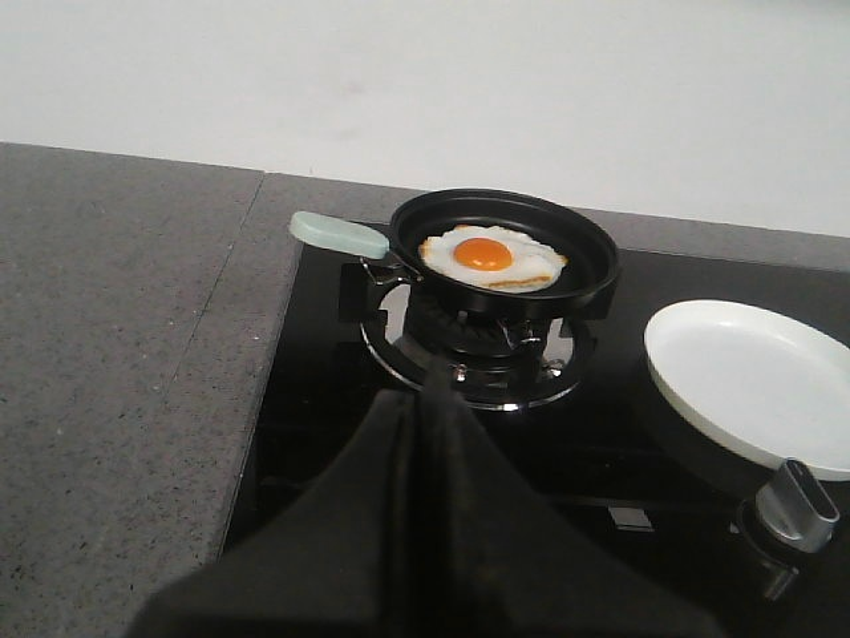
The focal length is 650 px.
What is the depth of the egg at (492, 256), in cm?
46.7
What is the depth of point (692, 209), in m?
0.763
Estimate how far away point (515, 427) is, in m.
0.429
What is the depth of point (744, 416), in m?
0.462
